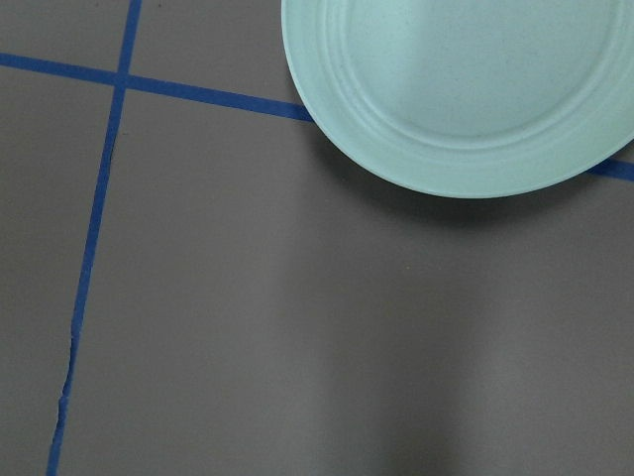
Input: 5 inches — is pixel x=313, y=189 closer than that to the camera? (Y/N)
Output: N.
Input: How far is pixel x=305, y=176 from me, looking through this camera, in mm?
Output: It's roughly 314 millimetres from the lens.
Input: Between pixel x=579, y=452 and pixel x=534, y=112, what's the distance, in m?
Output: Estimated: 0.209 metres.
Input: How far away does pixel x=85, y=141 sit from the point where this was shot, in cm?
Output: 35.6 centimetres.
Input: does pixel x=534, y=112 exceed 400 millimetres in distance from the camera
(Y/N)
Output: N.
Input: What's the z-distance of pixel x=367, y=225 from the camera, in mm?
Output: The camera is 305 millimetres from pixel x=367, y=225.
